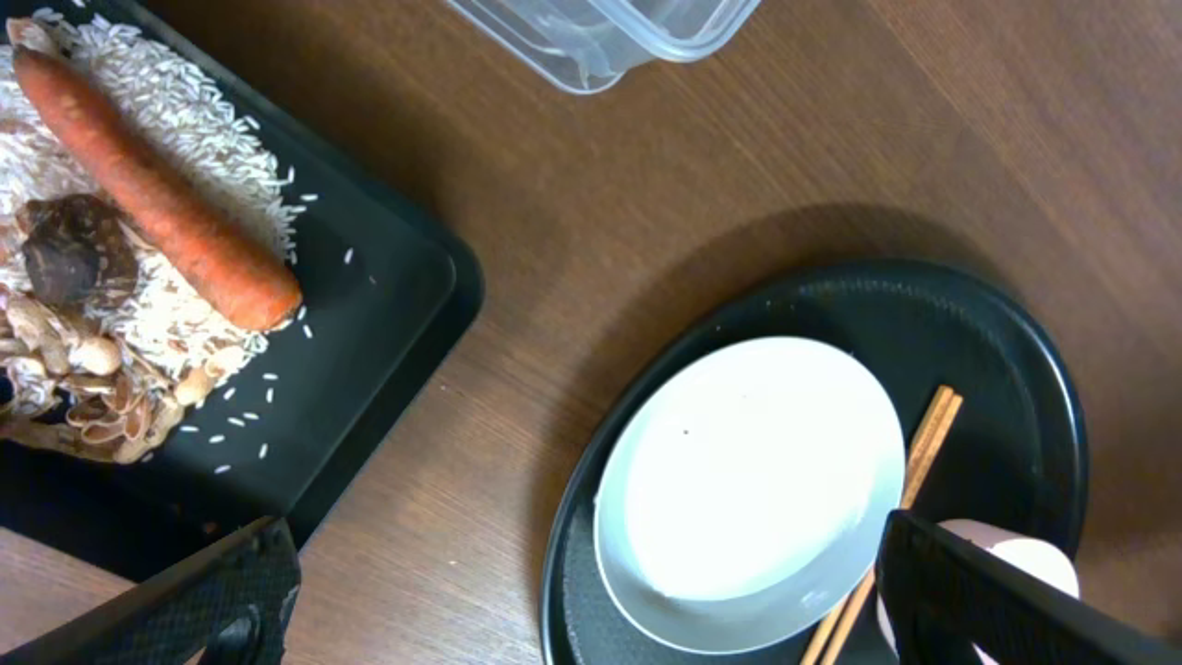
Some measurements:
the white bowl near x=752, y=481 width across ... 19.1 centimeters.
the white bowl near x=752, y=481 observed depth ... 34.3 centimeters.
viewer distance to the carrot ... 22.7 centimeters.
